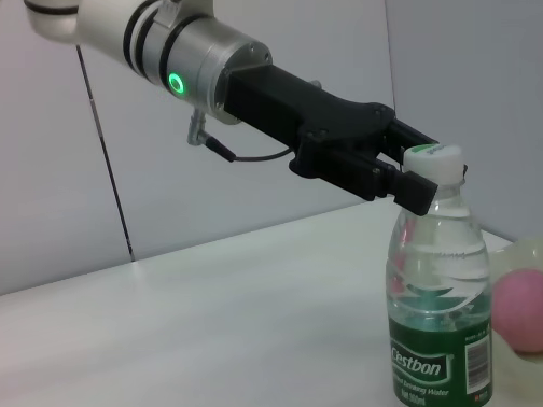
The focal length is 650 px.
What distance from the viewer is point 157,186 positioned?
86.4cm

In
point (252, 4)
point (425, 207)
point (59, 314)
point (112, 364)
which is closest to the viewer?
point (425, 207)

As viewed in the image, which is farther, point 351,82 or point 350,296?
point 351,82

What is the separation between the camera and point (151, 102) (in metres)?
0.834

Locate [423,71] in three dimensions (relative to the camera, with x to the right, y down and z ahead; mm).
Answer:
(194, -168, 829)

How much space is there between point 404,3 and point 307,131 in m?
0.533

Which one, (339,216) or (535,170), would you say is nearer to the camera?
(535,170)

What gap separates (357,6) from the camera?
875 mm

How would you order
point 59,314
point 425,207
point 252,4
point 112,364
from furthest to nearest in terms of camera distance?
point 252,4 > point 59,314 > point 112,364 > point 425,207

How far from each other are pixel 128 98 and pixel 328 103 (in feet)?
1.592

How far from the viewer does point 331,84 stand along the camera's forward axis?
0.893 meters

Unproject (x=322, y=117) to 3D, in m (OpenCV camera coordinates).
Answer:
(0.030, -0.050, 0.381)

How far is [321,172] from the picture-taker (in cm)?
37.5

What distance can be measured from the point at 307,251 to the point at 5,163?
0.375m

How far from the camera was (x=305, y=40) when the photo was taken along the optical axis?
0.867 metres

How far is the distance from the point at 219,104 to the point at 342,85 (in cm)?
50.8

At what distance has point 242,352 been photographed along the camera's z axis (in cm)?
58.7

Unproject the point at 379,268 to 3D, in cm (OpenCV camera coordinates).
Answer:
(12.0, 7.3, 71.9)

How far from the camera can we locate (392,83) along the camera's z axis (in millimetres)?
917

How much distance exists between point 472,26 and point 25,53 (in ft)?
1.657

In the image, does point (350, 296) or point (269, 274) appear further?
point (269, 274)

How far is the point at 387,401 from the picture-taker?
0.479 m

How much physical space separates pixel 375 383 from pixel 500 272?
15.4 cm
